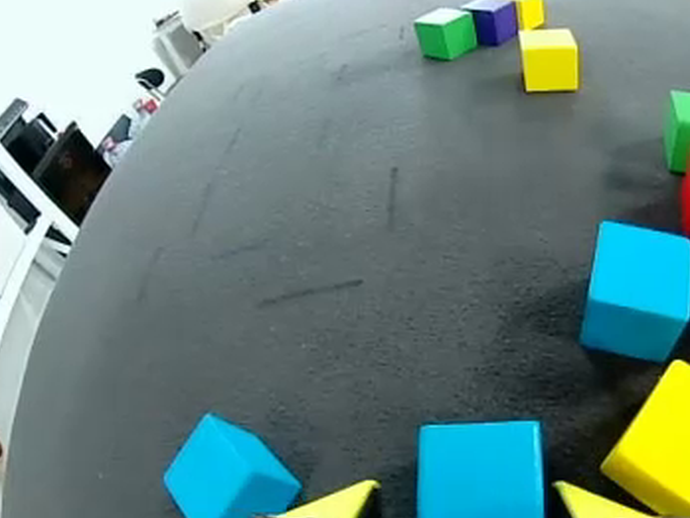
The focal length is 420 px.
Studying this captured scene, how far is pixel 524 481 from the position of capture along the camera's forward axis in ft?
0.253

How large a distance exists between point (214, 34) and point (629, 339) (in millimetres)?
2169

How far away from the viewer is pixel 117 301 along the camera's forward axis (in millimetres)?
254

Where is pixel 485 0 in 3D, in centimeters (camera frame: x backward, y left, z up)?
(-26.1, -8.7, 20.1)

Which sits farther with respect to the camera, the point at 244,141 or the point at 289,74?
the point at 289,74

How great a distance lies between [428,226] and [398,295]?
3.6cm

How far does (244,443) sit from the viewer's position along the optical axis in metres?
0.127

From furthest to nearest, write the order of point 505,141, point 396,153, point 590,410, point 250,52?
1. point 250,52
2. point 396,153
3. point 505,141
4. point 590,410

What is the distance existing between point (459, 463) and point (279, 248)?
0.476ft

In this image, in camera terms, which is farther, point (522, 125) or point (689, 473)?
point (522, 125)

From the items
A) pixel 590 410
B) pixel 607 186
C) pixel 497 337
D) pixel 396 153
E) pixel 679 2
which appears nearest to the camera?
pixel 590 410

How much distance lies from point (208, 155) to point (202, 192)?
0.174 feet

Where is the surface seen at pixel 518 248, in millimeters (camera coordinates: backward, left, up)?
(-152, -67, 5)

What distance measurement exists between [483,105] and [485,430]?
7.52 inches

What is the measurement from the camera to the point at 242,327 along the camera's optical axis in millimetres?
186

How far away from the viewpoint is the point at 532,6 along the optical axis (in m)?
0.258

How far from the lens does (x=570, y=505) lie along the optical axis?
0.238ft

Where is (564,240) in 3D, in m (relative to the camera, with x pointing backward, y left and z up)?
(-0.146, -0.084, 0.009)

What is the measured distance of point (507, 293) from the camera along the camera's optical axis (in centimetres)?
14.2

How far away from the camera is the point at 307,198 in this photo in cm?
22.3

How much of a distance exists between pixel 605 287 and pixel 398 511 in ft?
0.303

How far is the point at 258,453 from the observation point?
127mm

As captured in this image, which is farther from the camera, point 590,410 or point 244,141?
point 244,141
